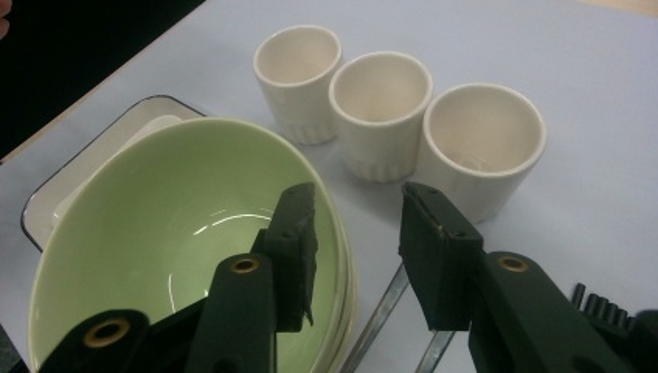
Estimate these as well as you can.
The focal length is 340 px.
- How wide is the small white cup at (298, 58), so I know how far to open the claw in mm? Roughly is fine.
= 46
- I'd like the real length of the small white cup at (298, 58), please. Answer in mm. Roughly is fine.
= 84
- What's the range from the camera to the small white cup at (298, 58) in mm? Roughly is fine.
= 254
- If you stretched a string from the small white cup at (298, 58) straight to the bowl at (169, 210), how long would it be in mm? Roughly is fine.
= 149
